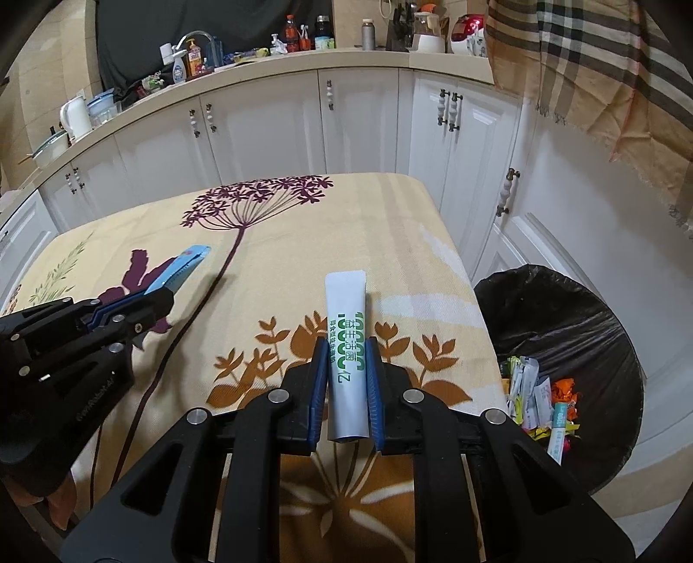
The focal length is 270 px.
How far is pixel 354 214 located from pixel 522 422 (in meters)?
0.33

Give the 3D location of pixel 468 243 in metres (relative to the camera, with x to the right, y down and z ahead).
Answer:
(0.346, -0.103, 0.707)

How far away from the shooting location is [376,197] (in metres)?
0.25

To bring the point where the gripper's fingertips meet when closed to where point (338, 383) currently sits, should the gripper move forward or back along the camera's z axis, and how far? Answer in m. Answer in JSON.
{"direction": "back", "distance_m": 0.025}

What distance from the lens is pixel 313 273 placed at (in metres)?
0.18

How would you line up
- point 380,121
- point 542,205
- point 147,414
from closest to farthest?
point 147,414, point 542,205, point 380,121

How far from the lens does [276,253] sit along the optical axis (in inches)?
7.85

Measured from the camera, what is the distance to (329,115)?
849 millimetres

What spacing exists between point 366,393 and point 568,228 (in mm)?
461

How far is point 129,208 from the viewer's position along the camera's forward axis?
0.89m

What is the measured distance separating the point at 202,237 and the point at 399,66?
92.8 centimetres

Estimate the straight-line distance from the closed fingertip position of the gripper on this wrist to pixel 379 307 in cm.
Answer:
4.0

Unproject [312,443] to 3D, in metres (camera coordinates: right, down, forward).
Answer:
(-0.010, 0.045, 0.063)

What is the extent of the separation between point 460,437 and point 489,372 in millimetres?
75

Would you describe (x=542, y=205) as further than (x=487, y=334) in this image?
Yes

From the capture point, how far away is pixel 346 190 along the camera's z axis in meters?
0.26

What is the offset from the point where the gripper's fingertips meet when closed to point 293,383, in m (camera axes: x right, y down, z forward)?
(-0.020, 0.000, -0.043)

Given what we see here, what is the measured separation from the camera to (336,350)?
115 millimetres

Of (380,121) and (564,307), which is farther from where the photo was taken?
(380,121)

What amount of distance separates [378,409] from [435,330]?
3.25 inches

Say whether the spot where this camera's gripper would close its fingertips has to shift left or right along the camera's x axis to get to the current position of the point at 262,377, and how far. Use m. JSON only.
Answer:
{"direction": "left", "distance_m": 0.047}

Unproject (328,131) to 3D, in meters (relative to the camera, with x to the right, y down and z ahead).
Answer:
(-0.074, -0.557, 0.895)

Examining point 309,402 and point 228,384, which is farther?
point 228,384

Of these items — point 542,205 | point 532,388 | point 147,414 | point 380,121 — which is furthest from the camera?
point 380,121

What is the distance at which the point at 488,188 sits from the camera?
555mm

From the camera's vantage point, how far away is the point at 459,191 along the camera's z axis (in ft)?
2.29
